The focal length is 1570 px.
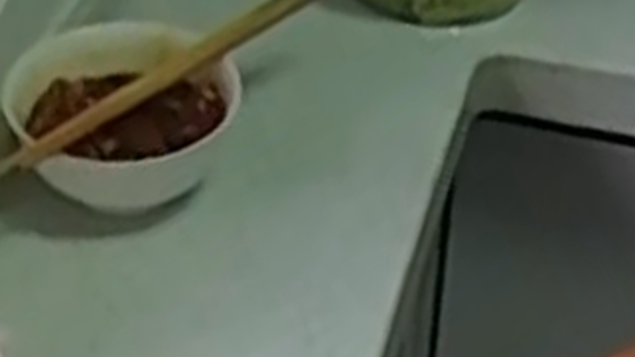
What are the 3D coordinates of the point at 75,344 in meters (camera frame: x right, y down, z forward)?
(-0.120, 0.082, 0.783)

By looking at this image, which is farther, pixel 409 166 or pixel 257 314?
pixel 409 166

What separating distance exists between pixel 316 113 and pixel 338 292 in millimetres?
158

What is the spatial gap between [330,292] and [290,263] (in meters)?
0.030

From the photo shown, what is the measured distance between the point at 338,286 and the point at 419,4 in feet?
0.860

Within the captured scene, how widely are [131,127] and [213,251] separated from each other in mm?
79

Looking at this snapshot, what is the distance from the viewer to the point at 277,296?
2.658 feet

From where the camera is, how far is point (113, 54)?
89.7cm

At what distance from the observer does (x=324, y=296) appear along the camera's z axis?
0.813 m

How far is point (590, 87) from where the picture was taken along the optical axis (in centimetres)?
101.2

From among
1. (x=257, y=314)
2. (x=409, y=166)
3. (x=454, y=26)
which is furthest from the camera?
(x=454, y=26)

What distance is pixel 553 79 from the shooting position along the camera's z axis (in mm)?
1012

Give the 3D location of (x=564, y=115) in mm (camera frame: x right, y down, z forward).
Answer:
(158, -41, 1013)

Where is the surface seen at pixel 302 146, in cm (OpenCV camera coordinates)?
(-0.9, -1.8, 91.1)

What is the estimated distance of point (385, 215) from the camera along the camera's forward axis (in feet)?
2.850

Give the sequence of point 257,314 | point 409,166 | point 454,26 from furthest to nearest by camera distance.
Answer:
point 454,26 > point 409,166 > point 257,314

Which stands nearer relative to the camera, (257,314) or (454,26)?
(257,314)

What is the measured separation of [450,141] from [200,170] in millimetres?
170

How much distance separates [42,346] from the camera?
0.780 meters

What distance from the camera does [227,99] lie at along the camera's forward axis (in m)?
0.877

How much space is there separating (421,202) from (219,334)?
15.4 cm

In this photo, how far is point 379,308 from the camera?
812 mm
